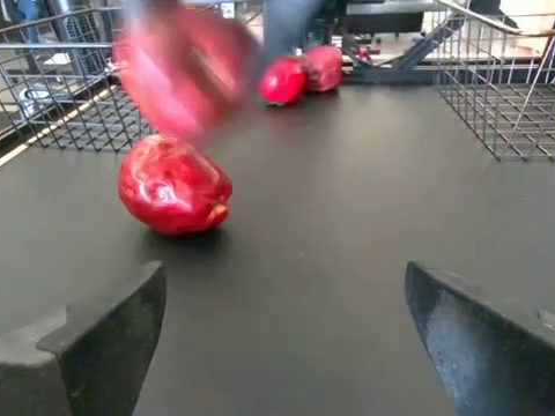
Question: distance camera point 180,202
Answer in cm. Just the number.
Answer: 26.3

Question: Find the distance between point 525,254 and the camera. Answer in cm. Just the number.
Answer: 27.3

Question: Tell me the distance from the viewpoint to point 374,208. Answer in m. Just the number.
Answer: 0.323

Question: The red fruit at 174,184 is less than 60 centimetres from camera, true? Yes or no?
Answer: yes

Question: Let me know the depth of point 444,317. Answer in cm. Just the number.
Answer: 9.0

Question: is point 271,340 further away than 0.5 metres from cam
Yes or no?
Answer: no

